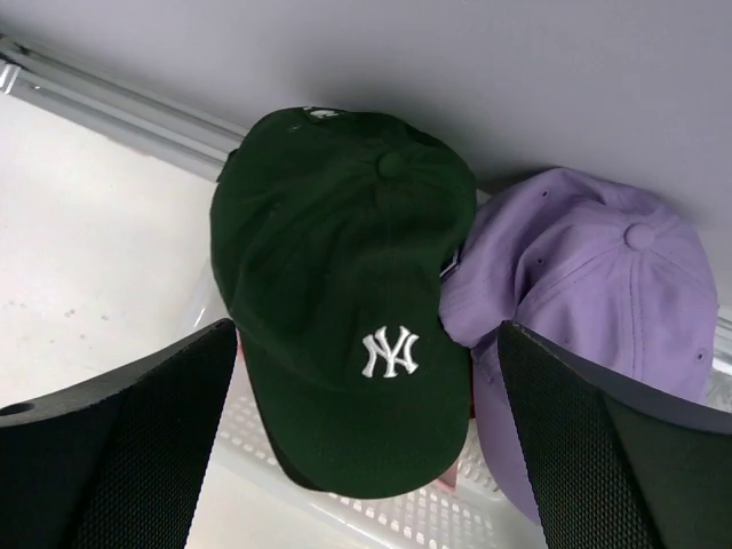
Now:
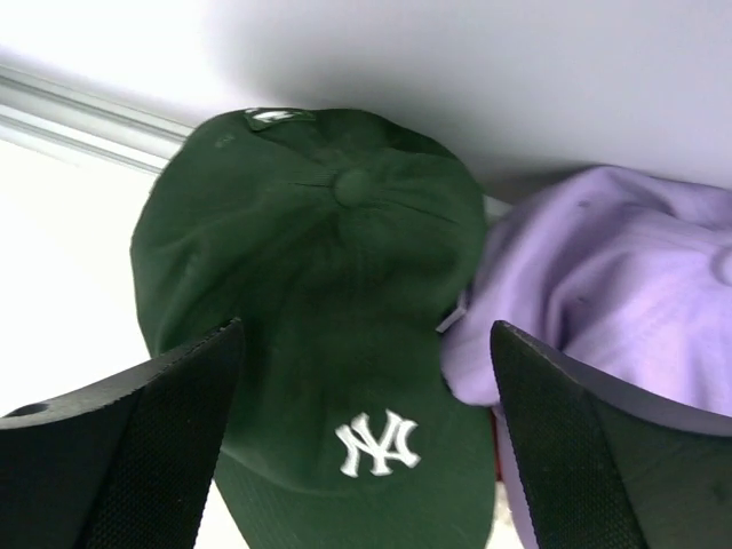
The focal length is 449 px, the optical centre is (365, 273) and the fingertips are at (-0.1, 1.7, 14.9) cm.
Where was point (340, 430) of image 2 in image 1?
[366, 339]
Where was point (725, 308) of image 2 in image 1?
[632, 265]
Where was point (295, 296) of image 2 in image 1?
[341, 241]
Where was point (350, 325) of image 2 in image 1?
[381, 261]
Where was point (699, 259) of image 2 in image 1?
[616, 230]
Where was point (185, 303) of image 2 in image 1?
[264, 239]
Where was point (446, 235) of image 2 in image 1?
[449, 204]
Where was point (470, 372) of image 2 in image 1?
[458, 311]
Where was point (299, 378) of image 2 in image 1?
[344, 295]
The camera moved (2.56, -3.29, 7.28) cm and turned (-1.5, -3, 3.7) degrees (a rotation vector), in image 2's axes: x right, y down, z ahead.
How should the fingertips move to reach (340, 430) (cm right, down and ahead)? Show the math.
Same point in image 1: (366, 339)
Lens distortion: small
With the camera's turn undone = (366, 339) rotated by (1.5, 3, -3.7) degrees = (393, 326)
Parallax in y = 326 - 430 = -104 px
Pixels from centre = 326 - 273 = 53 px
Depth = (focal length * move down - pixels from centre * move ahead) / parallax = (449 * (-3.29) - 53 * 7.28) / (-104) = (-1477.21 - 385.84) / (-104) = -1863.05 / (-104) = 17.9 cm
Right of the camera = (x - centre x) * depth / focal length = (340 - 365) * 17.9 / 449 = -1.0 cm
Down from the camera = (y - centre y) * depth / focal length = (430 - 273) * 17.9 / 449 = 6.3 cm
From the fingertips = (right, down, depth) - fingertips = (-1.0, 6.3, 17.9) - (-0.1, 1.7, 14.9) = (-0.9, 4.6, 3.0) cm
Is that point where the fingertips would close? no
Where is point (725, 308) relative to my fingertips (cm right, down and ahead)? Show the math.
Same point in image 1: (632, 265)
Lens distortion: small
With the camera's turn undone = (632, 265) rotated by (1.5, 3, -3.7) degrees = (664, 234)
Parallax in y = 234 - 308 = -74 px
Pixels from centre = 234 - 273 = -39 px
Depth = (focal length * move down - pixels from centre * move ahead) / parallax = (449 * (-3.29) - (-39) * 7.28) / (-74) = (-1477.21 - (-283.92)) / (-74) = -1193.29 / (-74) = 16.1 cm
Right of the camera: about 13.3 cm
Down from the camera: about 1.3 cm
From the fingertips = (right, down, depth) - fingertips = (13.3, 1.3, 16.1) - (-0.1, 1.7, 14.9) = (13.4, -0.4, 1.2) cm
Is that point where the fingertips would close? no
